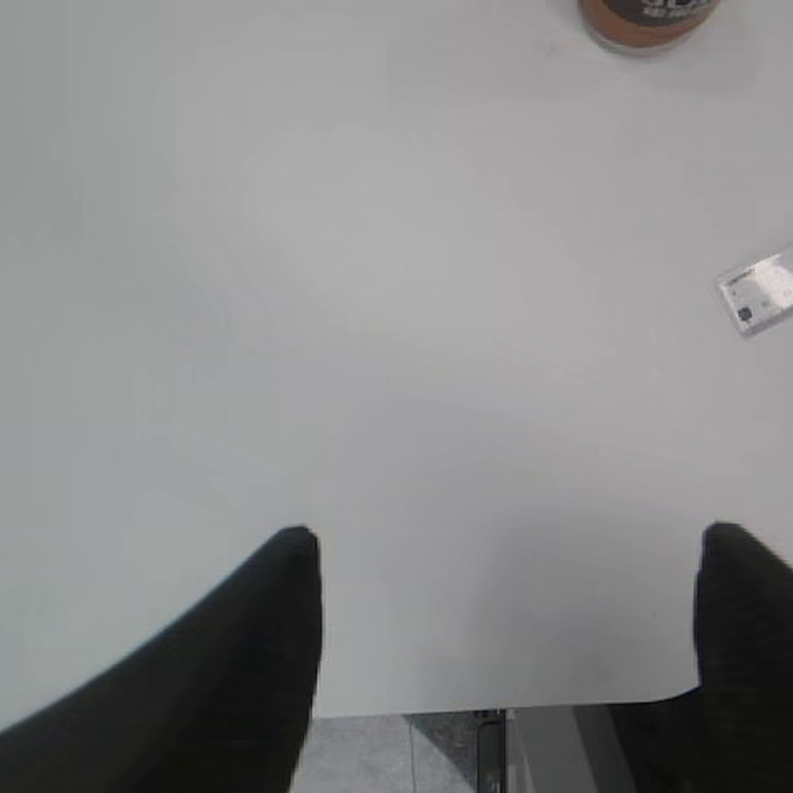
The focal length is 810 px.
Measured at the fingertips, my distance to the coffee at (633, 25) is 25.9 cm.
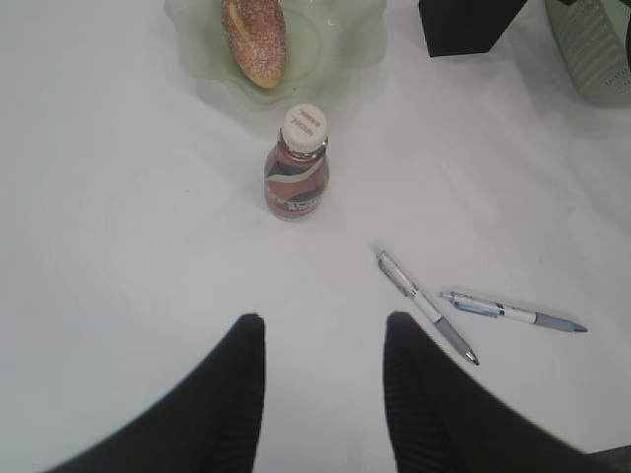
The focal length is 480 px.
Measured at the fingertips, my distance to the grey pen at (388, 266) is 36.2 cm.
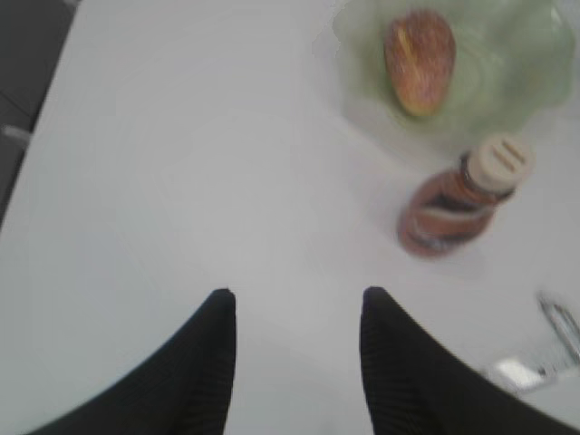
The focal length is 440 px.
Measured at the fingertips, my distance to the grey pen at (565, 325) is 33.4 cm.
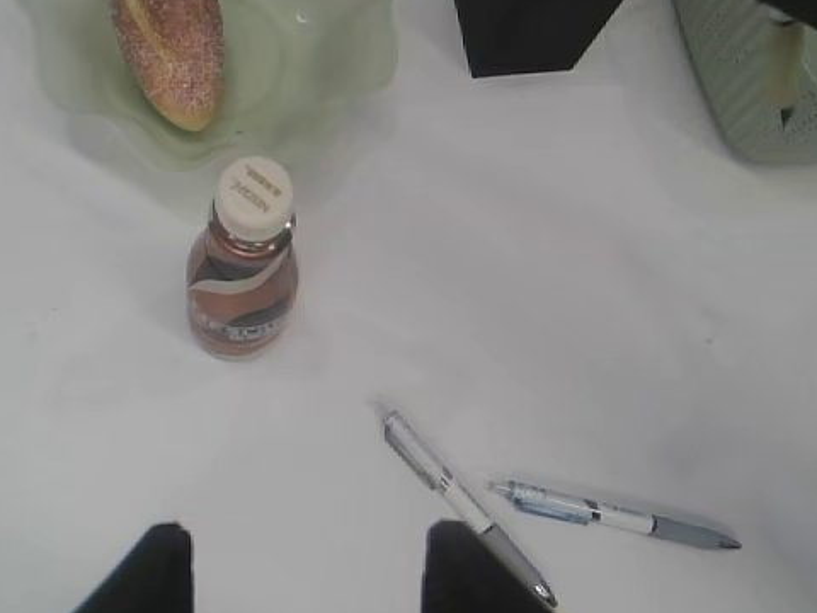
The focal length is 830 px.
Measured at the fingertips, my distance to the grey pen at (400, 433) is 36.2 cm.
